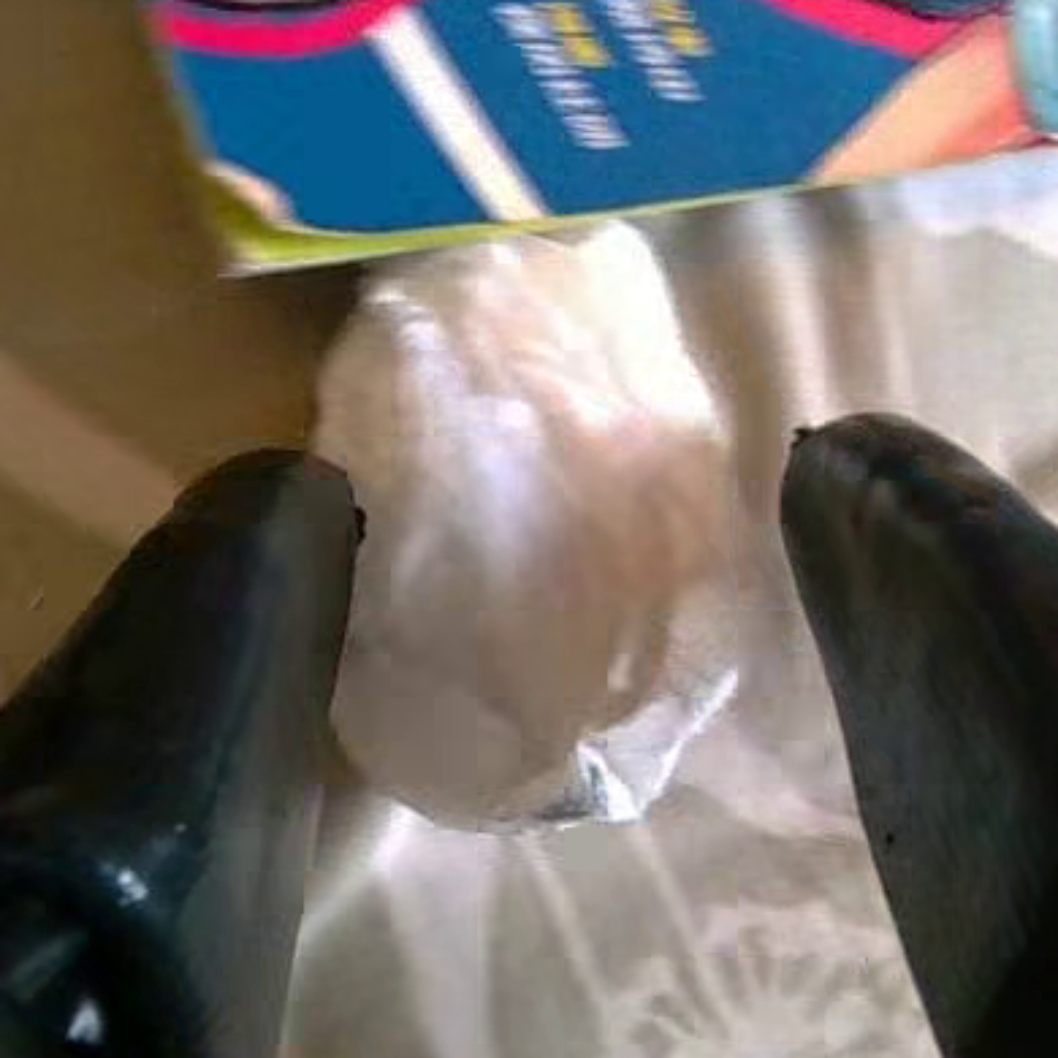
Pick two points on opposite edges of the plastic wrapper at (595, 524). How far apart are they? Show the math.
Physical size: about 3.6 cm
Endpoints: (364, 543), (732, 514)
Apparent size = sqrt((732 - 364)^2 + (543 - 514)^2) = 369 px
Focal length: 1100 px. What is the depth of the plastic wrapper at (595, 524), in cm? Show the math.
Distance = focal length * physical size / apparent size = 1100 * 3.6 / 369 = 10.7 cm
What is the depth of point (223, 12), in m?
0.089
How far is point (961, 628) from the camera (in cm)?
6.9
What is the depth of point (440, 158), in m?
0.094
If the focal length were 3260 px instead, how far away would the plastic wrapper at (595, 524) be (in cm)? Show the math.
Distance = focal length * physical size / apparent size = 3260 * 3.6 / 369 = 31.8 cm
